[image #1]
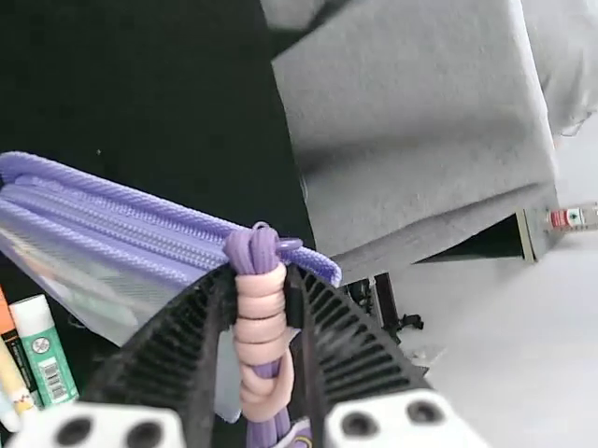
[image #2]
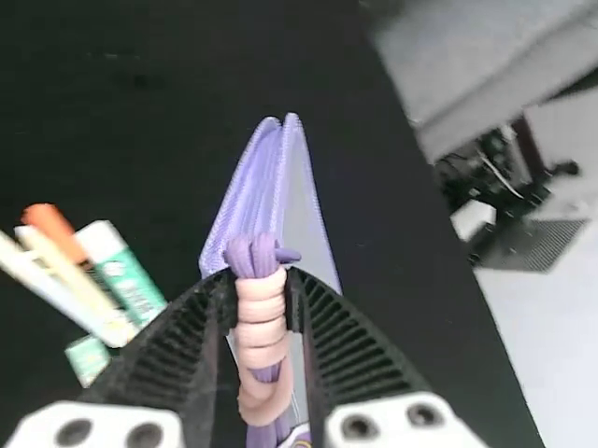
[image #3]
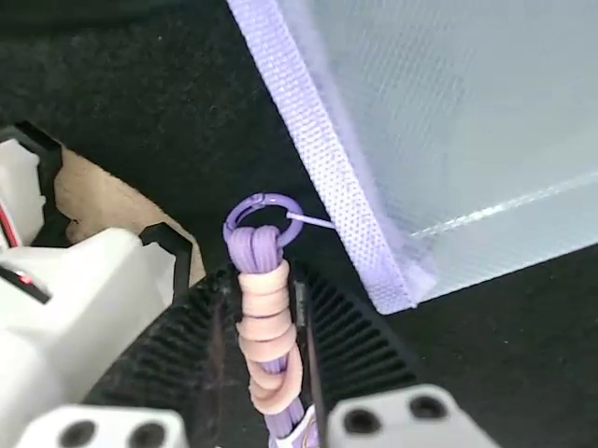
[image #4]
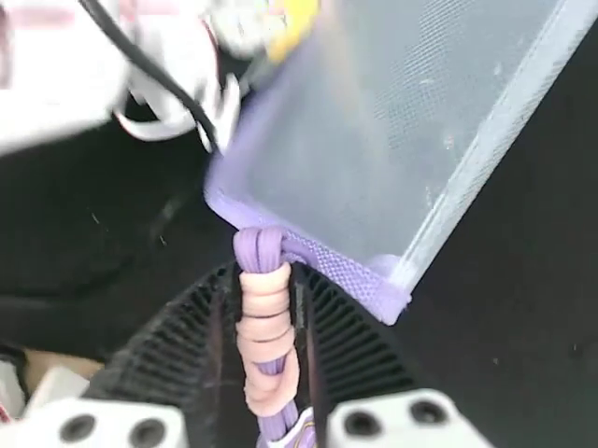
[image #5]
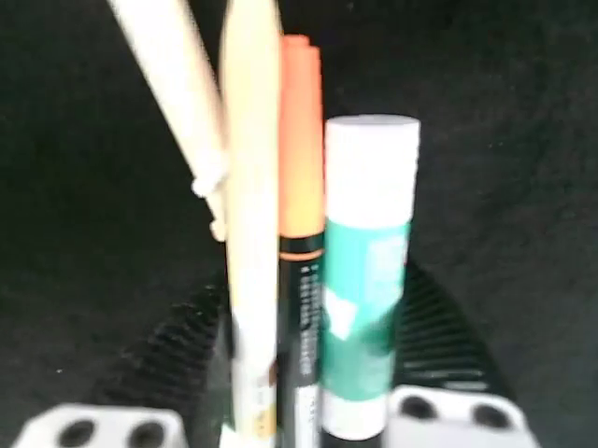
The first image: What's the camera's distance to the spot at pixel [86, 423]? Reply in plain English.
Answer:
The range from the camera to the spot at pixel [86, 423] is 7.3 centimeters.
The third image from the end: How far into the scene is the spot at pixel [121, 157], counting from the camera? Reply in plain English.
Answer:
The spot at pixel [121, 157] is at a depth of 14.0 centimeters.
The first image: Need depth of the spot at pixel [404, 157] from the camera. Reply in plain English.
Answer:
The camera sees the spot at pixel [404, 157] at a depth of 54.3 centimeters.
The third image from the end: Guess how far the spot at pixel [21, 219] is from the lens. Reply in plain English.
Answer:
The depth at the spot at pixel [21, 219] is 13.7 centimeters.
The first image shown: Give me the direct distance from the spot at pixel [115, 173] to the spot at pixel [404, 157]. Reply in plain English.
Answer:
Going straight from the spot at pixel [115, 173] to the spot at pixel [404, 157] covers 35.7 centimeters.
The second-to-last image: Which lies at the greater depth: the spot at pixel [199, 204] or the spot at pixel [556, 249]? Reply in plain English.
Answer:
Depth comparison of the spot at pixel [199, 204] and the spot at pixel [556, 249]: the farther is the spot at pixel [556, 249].
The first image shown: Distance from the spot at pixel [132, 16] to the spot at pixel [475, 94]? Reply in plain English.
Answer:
The distance separating the spot at pixel [475, 94] and the spot at pixel [132, 16] is roughly 36.0 centimeters.
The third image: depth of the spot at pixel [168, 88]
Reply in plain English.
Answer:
The spot at pixel [168, 88] has a depth from the camera of 12.8 centimeters.
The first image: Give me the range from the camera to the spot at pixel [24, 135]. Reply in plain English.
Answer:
Looking through the camera, the spot at pixel [24, 135] is about 27.4 centimeters away.
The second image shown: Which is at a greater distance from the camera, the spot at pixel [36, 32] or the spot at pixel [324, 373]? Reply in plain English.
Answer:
Depth comparison of the spot at pixel [36, 32] and the spot at pixel [324, 373]: the farther is the spot at pixel [36, 32].
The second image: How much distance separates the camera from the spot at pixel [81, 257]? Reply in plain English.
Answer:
The distance between the lens and the spot at pixel [81, 257] is 26.5 centimeters.
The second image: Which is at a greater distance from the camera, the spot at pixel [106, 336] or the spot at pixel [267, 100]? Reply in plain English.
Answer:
Between the spot at pixel [106, 336] and the spot at pixel [267, 100], the greater distance from the camera belongs to the spot at pixel [267, 100].
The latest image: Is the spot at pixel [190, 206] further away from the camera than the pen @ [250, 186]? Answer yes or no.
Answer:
yes
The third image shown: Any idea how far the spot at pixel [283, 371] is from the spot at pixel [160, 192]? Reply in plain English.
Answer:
Taking depth into account, the spot at pixel [283, 371] and the spot at pixel [160, 192] are 7.2 centimeters apart.
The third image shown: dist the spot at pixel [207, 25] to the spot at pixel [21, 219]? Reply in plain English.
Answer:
As the crow flies, the spot at pixel [207, 25] to the spot at pixel [21, 219] is 8.6 centimeters.
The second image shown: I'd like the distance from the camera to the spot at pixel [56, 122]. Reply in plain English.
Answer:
The spot at pixel [56, 122] has a depth from the camera of 26.3 centimeters.
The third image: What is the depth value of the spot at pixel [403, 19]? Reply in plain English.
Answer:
The spot at pixel [403, 19] lies at roughly 11.1 centimeters from the camera.
